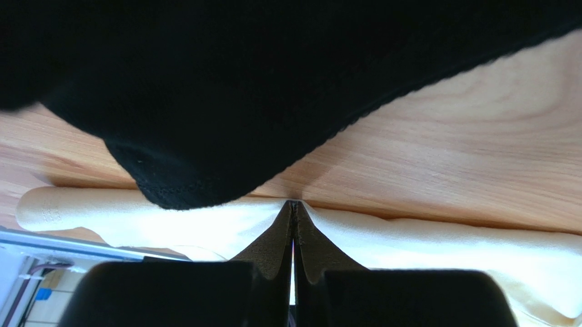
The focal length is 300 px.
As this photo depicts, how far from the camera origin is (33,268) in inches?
21.44

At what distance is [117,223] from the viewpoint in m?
0.167

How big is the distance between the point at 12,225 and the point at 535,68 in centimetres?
41.1

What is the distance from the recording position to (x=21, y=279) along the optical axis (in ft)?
1.760

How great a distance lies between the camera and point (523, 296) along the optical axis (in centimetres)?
20.9

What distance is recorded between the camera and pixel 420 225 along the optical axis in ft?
0.492

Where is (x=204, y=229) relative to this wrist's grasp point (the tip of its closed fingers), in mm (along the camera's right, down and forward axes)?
(-51, 17, 20)

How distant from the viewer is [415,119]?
0.080m

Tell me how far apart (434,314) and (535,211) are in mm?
137

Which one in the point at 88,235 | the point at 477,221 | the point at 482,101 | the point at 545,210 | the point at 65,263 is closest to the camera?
the point at 482,101

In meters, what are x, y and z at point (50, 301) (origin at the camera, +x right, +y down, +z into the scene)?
(-2.367, 1.304, 2.825)

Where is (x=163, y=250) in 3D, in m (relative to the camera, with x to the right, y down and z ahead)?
(-0.159, 0.102, 0.356)

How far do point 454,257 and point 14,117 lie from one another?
0.206 metres

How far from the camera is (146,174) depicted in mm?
61

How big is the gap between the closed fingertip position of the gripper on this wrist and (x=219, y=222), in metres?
0.043

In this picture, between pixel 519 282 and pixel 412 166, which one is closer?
pixel 412 166

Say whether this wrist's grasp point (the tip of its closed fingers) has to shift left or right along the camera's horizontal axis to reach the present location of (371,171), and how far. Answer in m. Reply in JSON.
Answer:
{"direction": "right", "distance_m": 0.029}

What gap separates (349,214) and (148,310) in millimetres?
128

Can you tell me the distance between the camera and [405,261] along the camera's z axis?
17.1 centimetres

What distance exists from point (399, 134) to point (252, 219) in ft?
0.303

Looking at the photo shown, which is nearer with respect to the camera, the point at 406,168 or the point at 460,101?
the point at 460,101

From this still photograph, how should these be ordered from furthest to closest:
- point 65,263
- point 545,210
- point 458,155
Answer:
point 65,263, point 545,210, point 458,155

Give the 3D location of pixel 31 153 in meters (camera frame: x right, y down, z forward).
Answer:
(-0.114, -0.006, 0.126)

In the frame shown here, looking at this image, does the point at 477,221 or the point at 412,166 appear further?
the point at 477,221

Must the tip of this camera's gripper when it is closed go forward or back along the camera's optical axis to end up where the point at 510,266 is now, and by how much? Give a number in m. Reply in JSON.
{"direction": "forward", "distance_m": 0.020}

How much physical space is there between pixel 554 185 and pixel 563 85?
6.1 centimetres

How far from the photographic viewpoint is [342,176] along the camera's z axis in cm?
11.7
